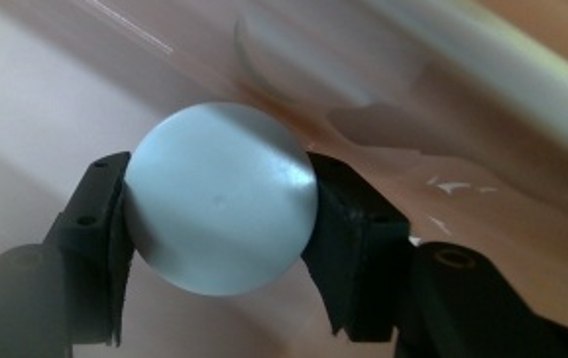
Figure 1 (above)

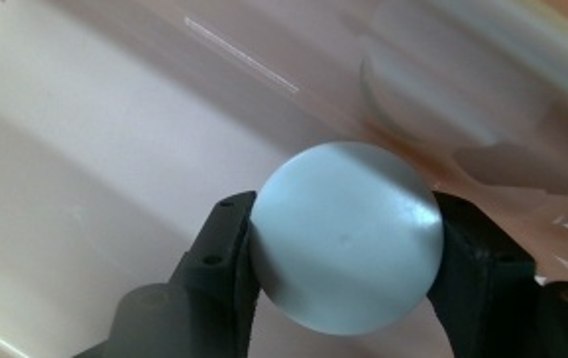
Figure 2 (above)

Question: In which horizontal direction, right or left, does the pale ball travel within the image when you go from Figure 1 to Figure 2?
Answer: right

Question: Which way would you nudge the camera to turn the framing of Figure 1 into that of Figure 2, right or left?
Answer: left

